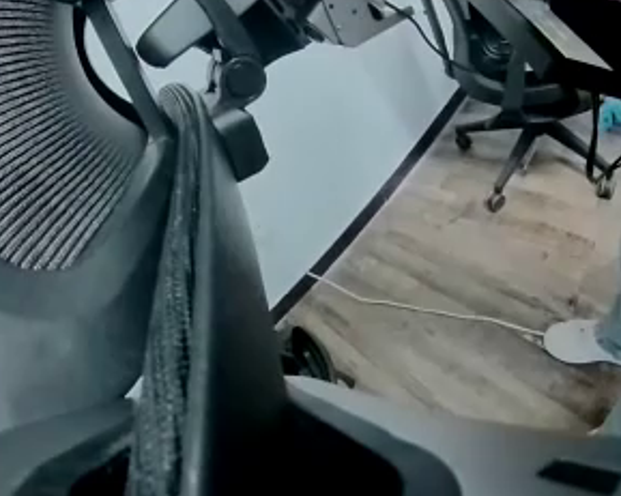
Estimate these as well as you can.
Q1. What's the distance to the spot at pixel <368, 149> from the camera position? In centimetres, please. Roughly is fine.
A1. 122 centimetres.

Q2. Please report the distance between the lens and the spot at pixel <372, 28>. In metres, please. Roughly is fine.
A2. 0.20 metres.

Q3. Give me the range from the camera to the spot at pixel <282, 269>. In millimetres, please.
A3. 1161 millimetres.

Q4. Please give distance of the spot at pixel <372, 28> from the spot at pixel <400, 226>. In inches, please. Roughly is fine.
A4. 43 inches.

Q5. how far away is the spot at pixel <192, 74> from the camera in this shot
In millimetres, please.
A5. 713 millimetres.

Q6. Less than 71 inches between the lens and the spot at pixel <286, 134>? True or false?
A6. True.

